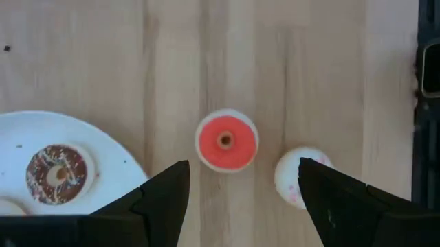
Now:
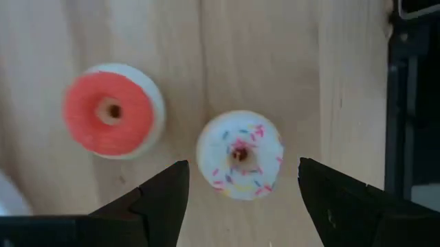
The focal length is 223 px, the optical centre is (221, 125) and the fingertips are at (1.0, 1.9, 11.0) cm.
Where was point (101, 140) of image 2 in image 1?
[221, 158]
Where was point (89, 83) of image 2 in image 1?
[217, 122]
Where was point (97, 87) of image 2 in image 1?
[222, 124]
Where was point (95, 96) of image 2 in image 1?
[220, 130]
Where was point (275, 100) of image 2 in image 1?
[330, 141]
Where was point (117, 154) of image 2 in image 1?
[229, 168]
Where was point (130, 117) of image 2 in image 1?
[242, 144]
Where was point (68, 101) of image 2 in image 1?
[203, 131]
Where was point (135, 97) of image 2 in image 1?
[245, 132]
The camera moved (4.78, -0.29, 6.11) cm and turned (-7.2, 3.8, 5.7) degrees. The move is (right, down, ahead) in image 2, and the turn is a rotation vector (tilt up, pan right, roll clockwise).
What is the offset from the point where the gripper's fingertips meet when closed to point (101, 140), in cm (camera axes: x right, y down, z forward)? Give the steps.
Match in image 1: (221, 158)
Lens distortion: small
With the camera's turn undone = (221, 158) rotated by (7.2, -3.8, -5.7) degrees = (208, 130)
Disparity in x = 208 - 101 = 107 px
Pixels from centre = 208 - 221 = -13 px
Depth = (focal length · move right - pixels from centre · move ahead) / disparity = (223 · 4.78 - (-13) · 6.11) / 107 = (1065.94 - (-79.43)) / 107 = 1145.37 / 107 = 10.7 cm
Right of the camera = (x - centre x) · depth / focal length = (101 - 221) · 10.7 / 223 = -5.8 cm
Down from the camera = (y - centre y) · depth / focal length = (140 - 125) · 10.7 / 223 = 0.7 cm
Offset = (right, down, depth) - fingertips = (-5.8, 0.7, 10.7) - (1.0, 1.9, 11.0) = (-6.8, -1.2, -0.3) cm
If I closed now, would that point be between the fingertips? no
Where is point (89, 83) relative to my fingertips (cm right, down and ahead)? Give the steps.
Match in image 1: (217, 122)
Lens distortion: small
With the camera's turn undone = (217, 122) rotated by (7.2, -3.8, -5.7) degrees = (200, 95)
Disparity in x = 200 - 89 = 111 px
Pixels from centre = 200 - 221 = -21 px
Depth = (focal length · move right - pixels from centre · move ahead) / disparity = (223 · 4.78 - (-21) · 6.11) / 111 = (1065.94 - (-128.31)) / 111 = 1194.25 / 111 = 10.8 cm
Right of the camera = (x - centre x) · depth / focal length = (89 - 221) · 10.8 / 223 = -6.4 cm
Down from the camera = (y - centre y) · depth / focal length = (83 - 125) · 10.8 / 223 = -2.0 cm
Offset = (right, down, depth) - fingertips = (-6.4, -2.0, 10.8) - (1.0, 1.9, 11.0) = (-7.4, -3.9, -0.2) cm
If I closed now, would that point be between the fingertips? no
